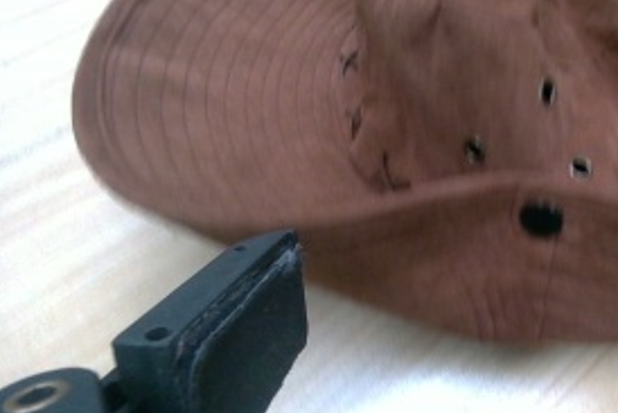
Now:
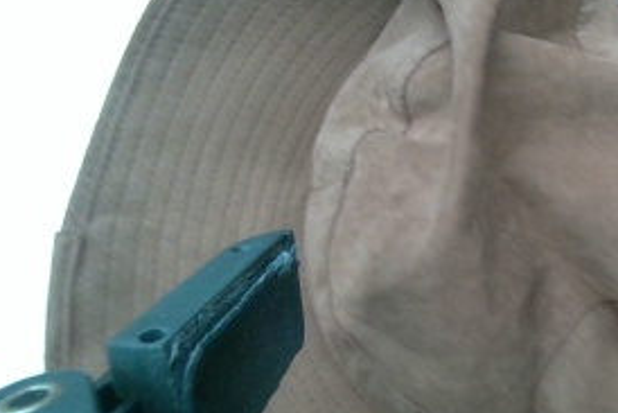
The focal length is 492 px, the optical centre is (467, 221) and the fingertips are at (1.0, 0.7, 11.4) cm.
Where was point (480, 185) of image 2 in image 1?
out of view
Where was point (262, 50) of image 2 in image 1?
out of view
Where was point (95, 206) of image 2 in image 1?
out of view
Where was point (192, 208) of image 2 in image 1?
[247, 13]
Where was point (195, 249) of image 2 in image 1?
[241, 37]
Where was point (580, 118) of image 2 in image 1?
out of view
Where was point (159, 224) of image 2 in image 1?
[217, 11]
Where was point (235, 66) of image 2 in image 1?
out of view
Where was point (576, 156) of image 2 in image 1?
out of view
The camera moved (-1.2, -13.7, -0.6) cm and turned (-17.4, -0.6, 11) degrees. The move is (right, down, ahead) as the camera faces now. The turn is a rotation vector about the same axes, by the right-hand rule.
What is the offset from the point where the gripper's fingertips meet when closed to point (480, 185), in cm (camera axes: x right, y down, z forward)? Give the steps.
Match in image 1: out of view, so can't triangulate
Estimated depth ~ 13.9 cm
Right of the camera = (x - centre x) * depth / focal length = (480 - 467) * 13.9 / 492 = 0.4 cm
Down from the camera = (y - centre y) * depth / focal length = (185 - 221) * 13.9 / 492 = -1.0 cm
From the fingertips = (right, down, depth) - fingertips = (0.4, -1.0, 13.9) - (1.0, 0.7, 11.4) = (-0.6, -1.7, 2.5) cm
Between the fingers? no
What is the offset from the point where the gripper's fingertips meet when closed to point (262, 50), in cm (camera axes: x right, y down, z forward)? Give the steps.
Match in image 1: out of view, so can't triangulate
Estimated depth ~ 21.2 cm
Right of the camera = (x - centre x) * depth / focal length = (262 - 467) * 21.2 / 492 = -8.8 cm
Down from the camera = (y - centre y) * depth / focal length = (50 - 221) * 21.2 / 492 = -7.4 cm
From the fingertips = (right, down, depth) - fingertips = (-8.8, -7.4, 21.2) - (1.0, 0.7, 11.4) = (-9.8, -8.1, 9.8) cm
Between the fingers? no
